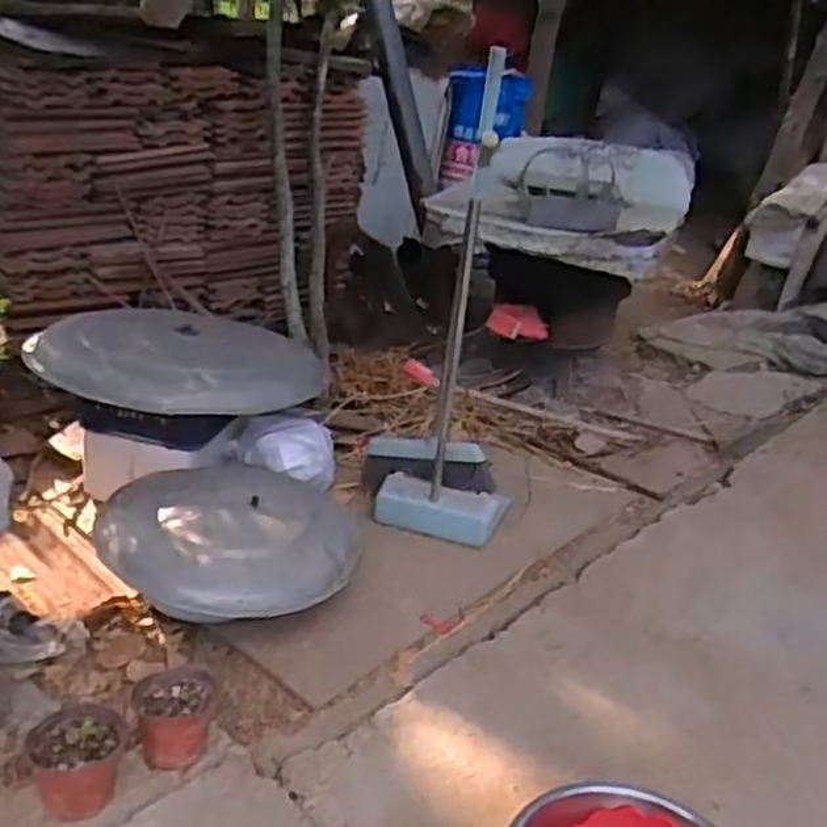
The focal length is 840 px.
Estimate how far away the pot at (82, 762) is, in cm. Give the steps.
Edge pixels: (75, 705), (75, 821)
True size ≈ 14.9 cm
Apparent size = 821 - 705 = 116 px
Distance = focal length · true size / apparent size = 840 · 14.9 / 116 = 107.9 cm
